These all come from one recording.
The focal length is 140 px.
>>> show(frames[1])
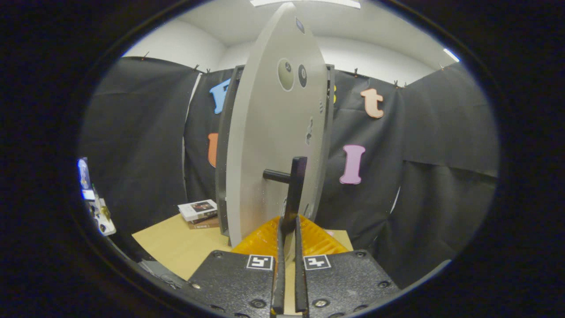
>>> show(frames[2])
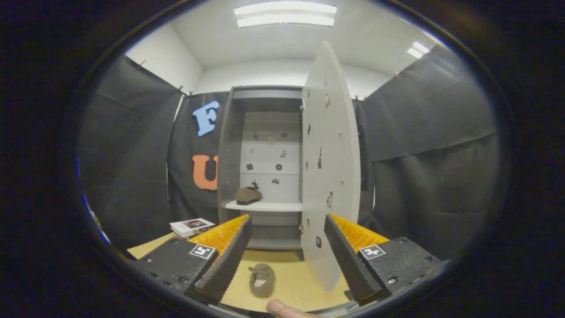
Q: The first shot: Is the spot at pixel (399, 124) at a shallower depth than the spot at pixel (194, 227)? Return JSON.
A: {"value": false}
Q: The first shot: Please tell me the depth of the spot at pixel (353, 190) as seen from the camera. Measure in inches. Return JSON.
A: {"value_in": 34.2}
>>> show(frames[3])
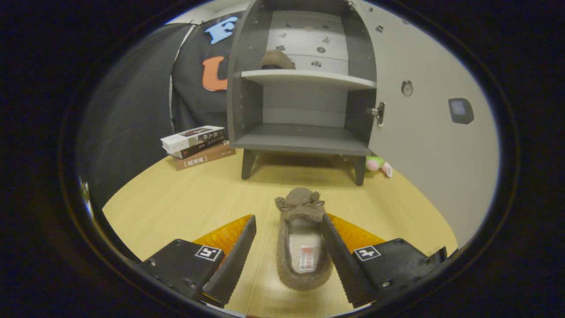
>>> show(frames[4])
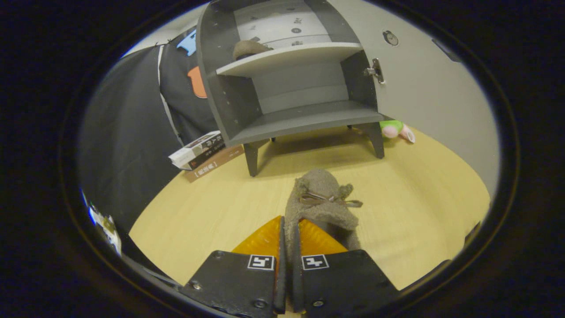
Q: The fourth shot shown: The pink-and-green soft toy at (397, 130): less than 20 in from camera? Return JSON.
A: {"value": true}
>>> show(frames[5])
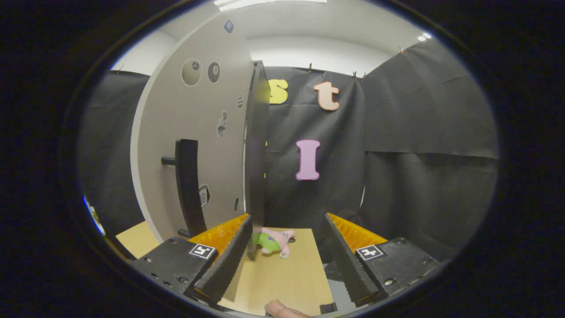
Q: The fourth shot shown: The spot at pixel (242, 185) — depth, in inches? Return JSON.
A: {"value_in": 12.5}
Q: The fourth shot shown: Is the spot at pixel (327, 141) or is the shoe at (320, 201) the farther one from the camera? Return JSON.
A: {"value": "spot at pixel (327, 141)"}
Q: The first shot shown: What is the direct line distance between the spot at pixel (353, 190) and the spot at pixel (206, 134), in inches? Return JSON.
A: {"value_in": 41.8}
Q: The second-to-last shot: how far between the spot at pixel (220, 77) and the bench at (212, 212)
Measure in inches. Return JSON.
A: {"value_in": 13.0}
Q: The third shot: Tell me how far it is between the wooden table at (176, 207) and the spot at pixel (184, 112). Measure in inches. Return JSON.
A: {"value_in": 32.4}
